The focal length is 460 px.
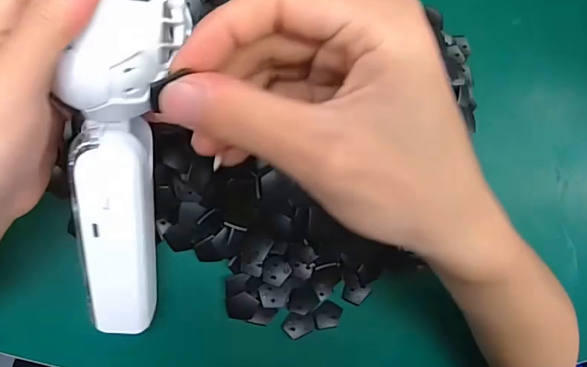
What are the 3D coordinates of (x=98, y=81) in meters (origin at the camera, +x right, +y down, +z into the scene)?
(-0.062, -0.032, 0.133)

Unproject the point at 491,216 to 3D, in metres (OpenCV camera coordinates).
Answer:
(0.074, 0.014, 0.157)

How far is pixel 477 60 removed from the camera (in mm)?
299

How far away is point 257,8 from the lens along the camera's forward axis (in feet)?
0.407

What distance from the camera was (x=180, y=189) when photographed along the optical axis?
0.233 m

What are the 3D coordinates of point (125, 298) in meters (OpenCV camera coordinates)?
(-0.075, 0.055, 0.195)

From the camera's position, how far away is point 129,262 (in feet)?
0.609

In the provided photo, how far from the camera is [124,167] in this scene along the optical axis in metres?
0.162

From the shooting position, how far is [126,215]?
6.78 inches

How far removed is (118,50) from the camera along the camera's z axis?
0.131 metres

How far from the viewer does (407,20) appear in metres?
0.124

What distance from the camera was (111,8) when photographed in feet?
0.416
